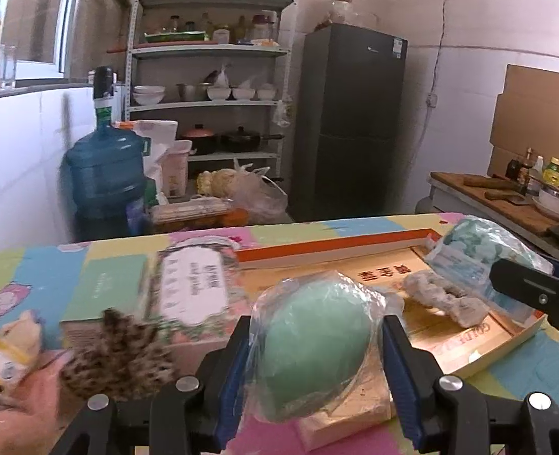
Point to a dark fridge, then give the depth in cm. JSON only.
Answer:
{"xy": [349, 121], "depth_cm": 185.9}

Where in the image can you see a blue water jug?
(105, 182)

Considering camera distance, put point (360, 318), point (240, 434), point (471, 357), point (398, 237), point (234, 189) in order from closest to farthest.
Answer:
point (360, 318) < point (240, 434) < point (471, 357) < point (398, 237) < point (234, 189)

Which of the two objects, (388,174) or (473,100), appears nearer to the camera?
(473,100)

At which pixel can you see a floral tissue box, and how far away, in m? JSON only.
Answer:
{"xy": [194, 294], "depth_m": 0.239}

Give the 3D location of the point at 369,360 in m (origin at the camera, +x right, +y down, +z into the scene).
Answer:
(0.032, 0.048, 0.102)

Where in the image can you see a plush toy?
(17,394)

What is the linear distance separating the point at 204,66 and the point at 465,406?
225.7 cm

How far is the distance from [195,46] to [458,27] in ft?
5.349

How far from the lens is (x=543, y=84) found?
988mm

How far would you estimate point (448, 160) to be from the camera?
68.74 inches

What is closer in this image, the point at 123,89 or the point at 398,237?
the point at 398,237

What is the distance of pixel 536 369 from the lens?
0.212m

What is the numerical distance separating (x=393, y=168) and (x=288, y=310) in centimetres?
236.3

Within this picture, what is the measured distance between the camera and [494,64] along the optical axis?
1266 millimetres

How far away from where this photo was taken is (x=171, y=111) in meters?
1.942

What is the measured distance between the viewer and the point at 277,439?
0.598ft

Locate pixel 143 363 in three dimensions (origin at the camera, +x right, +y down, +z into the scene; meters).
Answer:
(-0.085, 0.080, 0.164)

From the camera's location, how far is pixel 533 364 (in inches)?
8.61

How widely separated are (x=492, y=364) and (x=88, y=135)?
42.62 inches

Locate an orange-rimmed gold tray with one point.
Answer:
(492,345)

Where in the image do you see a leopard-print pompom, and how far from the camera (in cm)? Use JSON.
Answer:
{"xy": [120, 355], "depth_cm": 17.5}

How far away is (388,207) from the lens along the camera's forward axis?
233.1 centimetres
